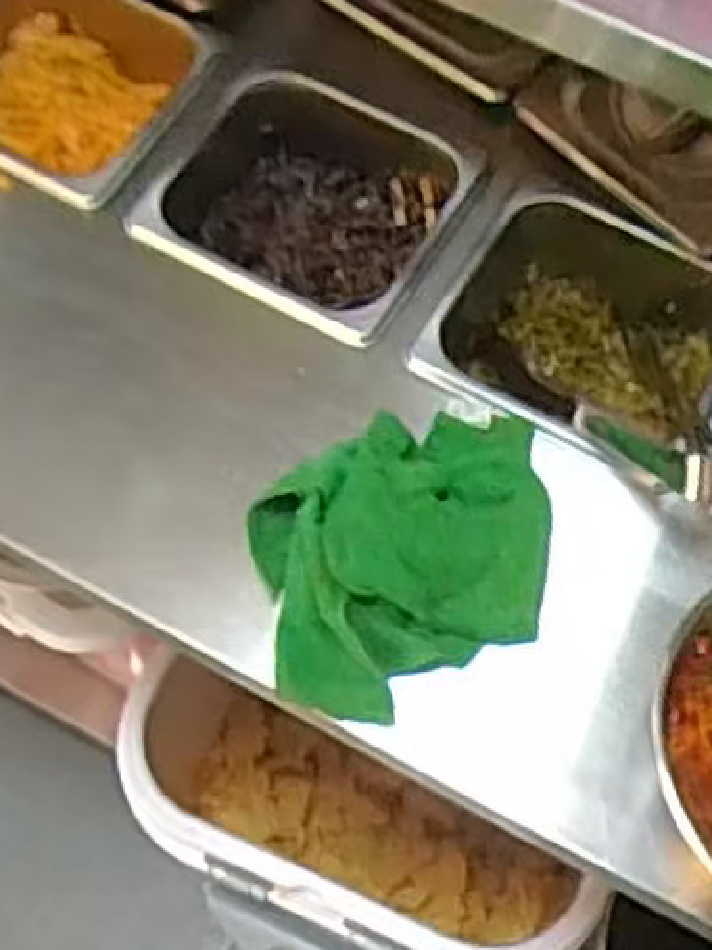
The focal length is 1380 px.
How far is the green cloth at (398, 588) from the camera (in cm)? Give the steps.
Opposite edges: (388, 412), (388, 725)
Real size ≈ 16.5 cm
Size in pixels = 725 − 412 = 313 px
Depth = focal length × real size ÷ size in pixels = 1380 × 16.5 ÷ 313 = 72.7 cm
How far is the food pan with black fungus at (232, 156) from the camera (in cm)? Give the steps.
Opposite edges: (166, 169), (413, 291)
Real size ≈ 17.3 cm
Size in pixels = √((413 − 166)² + (291 − 169)²) = 275 px
Depth = focal length × real size ÷ size in pixels = 1380 × 17.3 ÷ 275 = 86.8 cm
